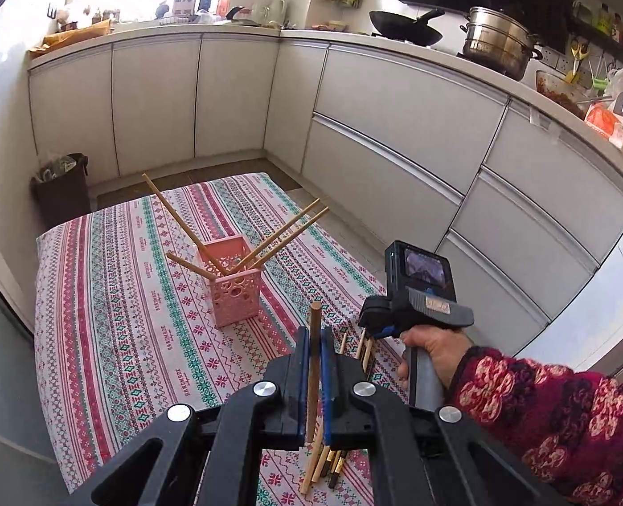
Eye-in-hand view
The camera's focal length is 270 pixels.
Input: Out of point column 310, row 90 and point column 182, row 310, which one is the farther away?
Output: Point column 310, row 90 is further.
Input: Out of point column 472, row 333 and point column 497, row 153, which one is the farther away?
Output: Point column 472, row 333 is further.
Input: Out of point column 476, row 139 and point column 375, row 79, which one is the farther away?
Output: Point column 375, row 79 is further.
